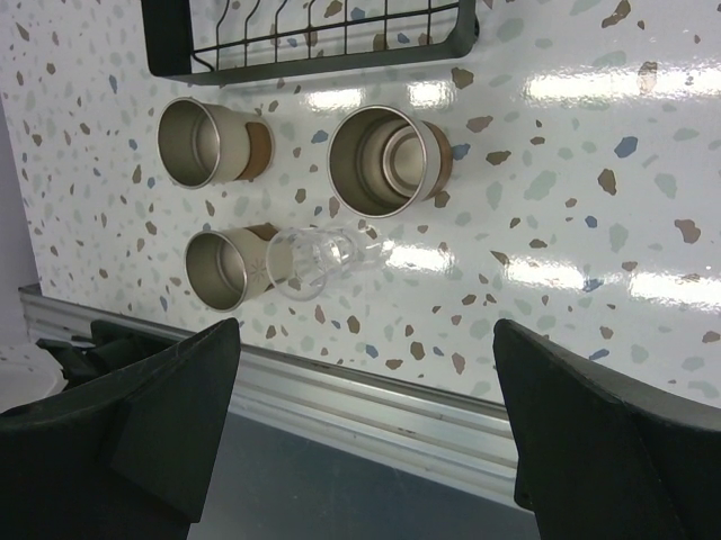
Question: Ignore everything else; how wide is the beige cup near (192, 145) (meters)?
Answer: 0.066

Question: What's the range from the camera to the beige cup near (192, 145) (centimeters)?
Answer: 43.0

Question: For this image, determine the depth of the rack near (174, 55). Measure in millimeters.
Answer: 412

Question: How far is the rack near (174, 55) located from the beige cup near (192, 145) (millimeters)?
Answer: 83

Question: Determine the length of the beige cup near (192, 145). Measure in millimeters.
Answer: 103

